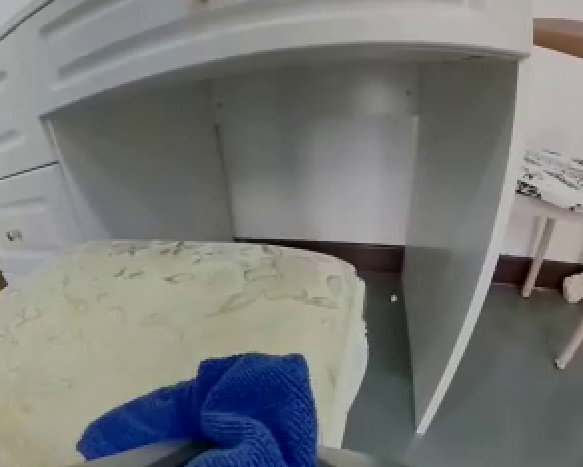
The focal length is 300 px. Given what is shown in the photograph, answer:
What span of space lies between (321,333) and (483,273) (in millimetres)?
273

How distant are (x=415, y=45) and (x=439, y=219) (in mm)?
376

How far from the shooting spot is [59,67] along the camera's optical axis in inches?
12.67

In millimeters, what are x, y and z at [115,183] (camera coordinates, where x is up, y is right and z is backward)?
(105, -329, -520)

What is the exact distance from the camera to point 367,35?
25.9cm

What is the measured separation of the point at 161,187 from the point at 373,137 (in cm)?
58.6

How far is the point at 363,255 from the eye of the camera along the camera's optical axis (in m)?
1.000

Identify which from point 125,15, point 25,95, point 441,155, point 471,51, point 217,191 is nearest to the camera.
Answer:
point 471,51

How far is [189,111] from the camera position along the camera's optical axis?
0.774 meters

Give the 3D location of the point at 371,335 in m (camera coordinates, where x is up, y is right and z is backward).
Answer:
(-0.263, 0.216, -0.764)

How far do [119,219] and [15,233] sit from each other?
0.774 feet

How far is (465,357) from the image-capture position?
2.199ft

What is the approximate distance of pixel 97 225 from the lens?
1.572 feet

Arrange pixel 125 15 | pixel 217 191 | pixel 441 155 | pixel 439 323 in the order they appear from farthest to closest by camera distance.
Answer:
pixel 217 191 > pixel 441 155 > pixel 439 323 > pixel 125 15

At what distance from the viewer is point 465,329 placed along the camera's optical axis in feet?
1.234

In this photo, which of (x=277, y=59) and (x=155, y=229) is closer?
(x=277, y=59)

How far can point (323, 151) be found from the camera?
0.905m

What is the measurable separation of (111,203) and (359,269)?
2.580 feet

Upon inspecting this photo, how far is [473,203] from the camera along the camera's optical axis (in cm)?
38.3

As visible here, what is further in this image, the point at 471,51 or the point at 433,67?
the point at 433,67

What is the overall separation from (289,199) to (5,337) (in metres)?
0.877

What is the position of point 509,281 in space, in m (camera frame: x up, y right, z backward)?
(-0.135, 0.738, -0.919)

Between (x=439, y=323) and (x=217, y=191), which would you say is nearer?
(x=439, y=323)
